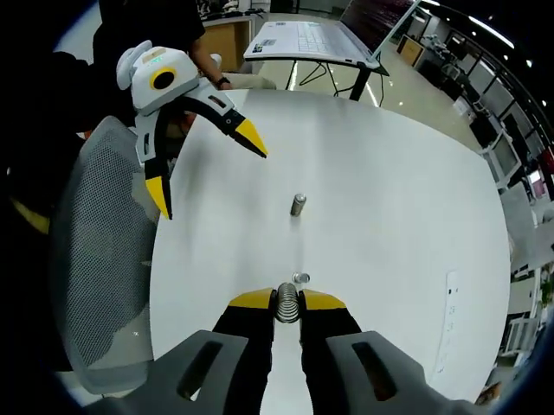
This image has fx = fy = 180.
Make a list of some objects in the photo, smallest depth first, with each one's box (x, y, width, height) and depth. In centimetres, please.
1. small metal cylinder: [293, 272, 17, 12]; 22.6 cm
2. small metal cylinder: [290, 194, 16, 23]; 23.0 cm

